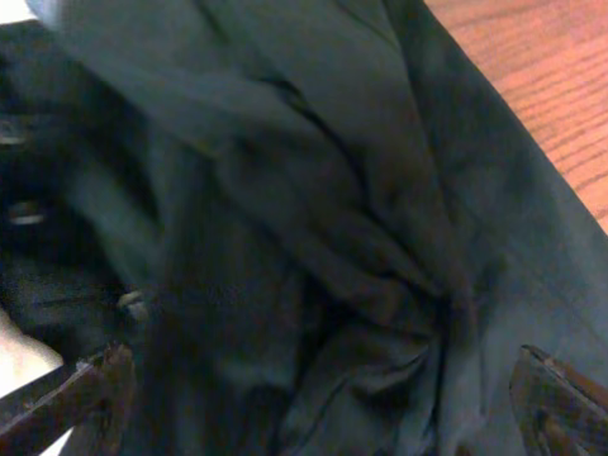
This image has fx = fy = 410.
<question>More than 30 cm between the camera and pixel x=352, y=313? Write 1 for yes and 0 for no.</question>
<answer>0</answer>
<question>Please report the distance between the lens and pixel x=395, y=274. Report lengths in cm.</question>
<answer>About 17.4 cm from the camera.</answer>
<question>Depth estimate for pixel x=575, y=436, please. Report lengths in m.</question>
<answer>I'd say 0.059 m.</answer>
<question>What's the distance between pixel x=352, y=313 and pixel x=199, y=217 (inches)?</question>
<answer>It comes to 3.1 in.</answer>
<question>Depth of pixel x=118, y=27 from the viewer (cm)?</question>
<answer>Depth: 19.0 cm.</answer>
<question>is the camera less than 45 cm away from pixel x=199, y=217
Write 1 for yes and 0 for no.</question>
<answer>1</answer>
